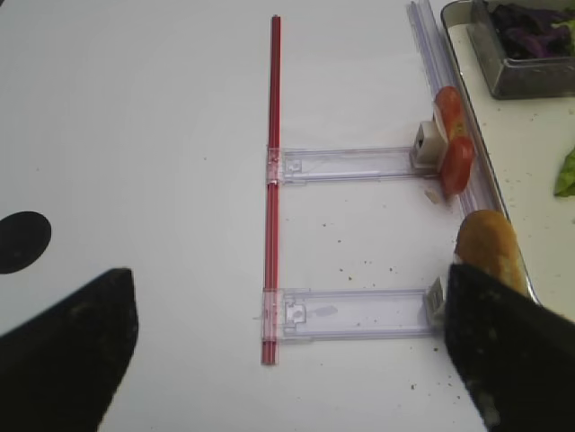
### Estimate the true distance between pixel (459, 247) and pixel (270, 383). Give it in mm.
162

### Give me the direct distance from pixel (167, 175) to pixel (202, 41). Give it in mm.
193

### i need the depth for pixel (270, 383)
Give it in mm.
308

